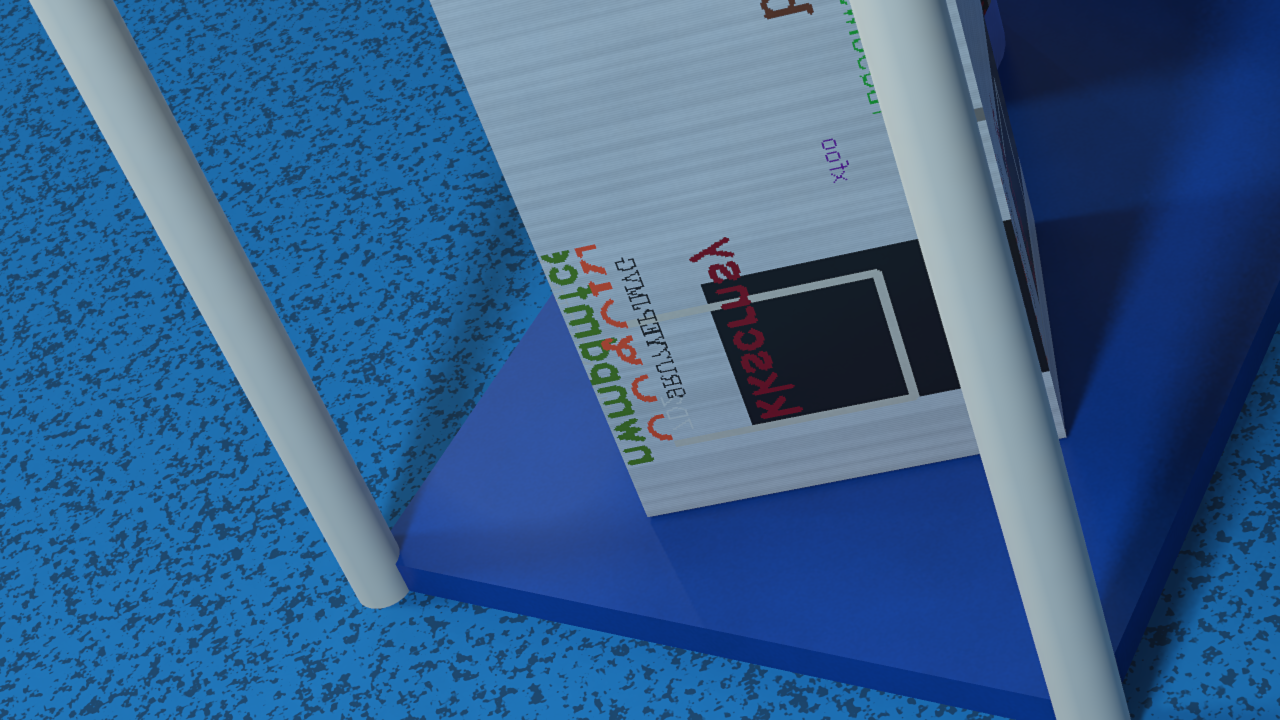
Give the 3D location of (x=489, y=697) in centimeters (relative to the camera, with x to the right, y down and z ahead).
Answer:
(-2.9, 6.4, 47.9)

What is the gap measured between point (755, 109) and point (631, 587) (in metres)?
0.104

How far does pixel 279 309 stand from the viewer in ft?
1.926

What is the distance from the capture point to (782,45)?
413 mm

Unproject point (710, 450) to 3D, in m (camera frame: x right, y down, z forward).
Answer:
(0.013, 0.017, 0.476)

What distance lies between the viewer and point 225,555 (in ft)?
1.739

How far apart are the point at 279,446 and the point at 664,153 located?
0.101 m

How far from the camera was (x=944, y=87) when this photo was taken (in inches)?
13.11

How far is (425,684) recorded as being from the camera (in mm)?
486

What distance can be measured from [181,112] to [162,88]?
1.5cm

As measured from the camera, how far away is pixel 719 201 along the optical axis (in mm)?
435

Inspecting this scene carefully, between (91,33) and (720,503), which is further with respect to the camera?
(720,503)

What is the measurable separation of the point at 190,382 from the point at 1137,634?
0.778 feet

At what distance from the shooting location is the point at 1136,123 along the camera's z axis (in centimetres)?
53.3

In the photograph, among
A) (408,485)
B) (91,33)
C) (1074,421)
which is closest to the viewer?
(91,33)

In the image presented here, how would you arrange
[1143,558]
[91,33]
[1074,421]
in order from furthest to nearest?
1. [1074,421]
2. [1143,558]
3. [91,33]

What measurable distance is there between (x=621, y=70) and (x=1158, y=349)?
0.427 ft

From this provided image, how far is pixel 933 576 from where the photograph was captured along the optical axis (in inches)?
18.01

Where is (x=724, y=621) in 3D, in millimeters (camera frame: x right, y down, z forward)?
(16, 48, 464)

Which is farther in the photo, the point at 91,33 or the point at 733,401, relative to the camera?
the point at 733,401

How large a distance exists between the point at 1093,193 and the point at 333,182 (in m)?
0.195

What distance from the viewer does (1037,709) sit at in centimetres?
43.4
